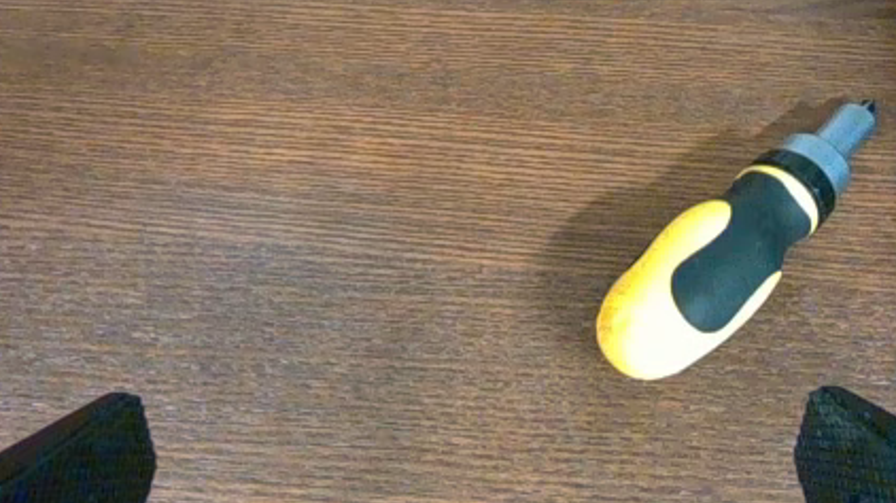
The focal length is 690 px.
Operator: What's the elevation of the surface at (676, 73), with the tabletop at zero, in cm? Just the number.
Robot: 0.0
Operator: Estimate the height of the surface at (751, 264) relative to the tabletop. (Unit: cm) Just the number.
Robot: 2.8
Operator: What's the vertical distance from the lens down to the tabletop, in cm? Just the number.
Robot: 18.7
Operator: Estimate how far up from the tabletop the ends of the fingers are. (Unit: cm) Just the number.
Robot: 8.7
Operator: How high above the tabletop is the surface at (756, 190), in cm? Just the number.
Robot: 2.5
